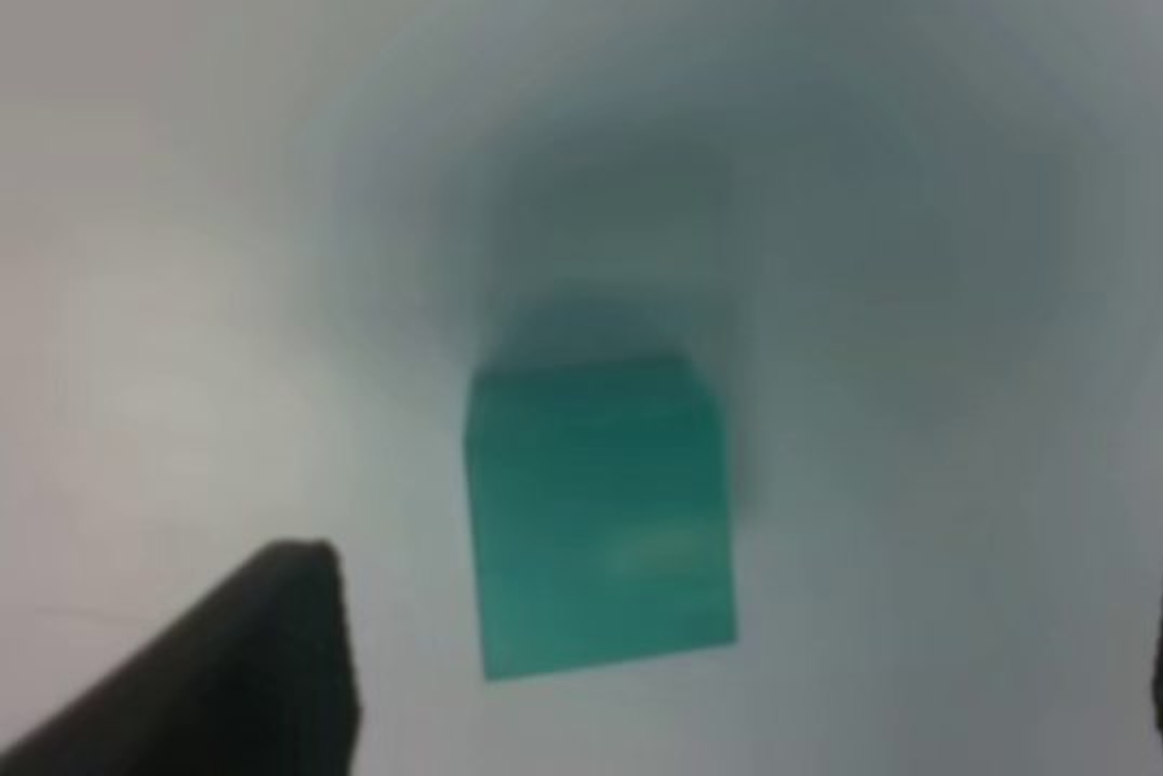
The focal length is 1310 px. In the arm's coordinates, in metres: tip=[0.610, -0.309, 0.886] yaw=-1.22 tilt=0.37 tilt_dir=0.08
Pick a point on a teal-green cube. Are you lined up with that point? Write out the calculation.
Teal-green cube: at (593, 461)
Going straight down, the gripper lands at: (640, 432)
Error right in the picture: about -0.008 m
Error up in the picture: about -0.004 m
Picture right, in the arm's axes = (cos(yaw), sin(yaw)) = (cos(-1.22), sin(-1.22)) = (0.344, -0.939)
Picture up, in the arm's axes = (-sin(yaw), cos(yaw)) = (0.939, 0.344)
Move = error right * picture right + error up * picture up = -0.008 * (0.344, -0.939) + (-0.004) * (0.939, 0.344) = (-0.007, 0.006) m
Target = tip + move = (0.610, -0.309) + (-0.007, 0.006) = (0.603, -0.303) m
Length of the move = sqrt((-0.007)^2 + 0.006^2) = 0.009 m
Lined up (within 0.02 m)? 0.009 < 0.02, so yes
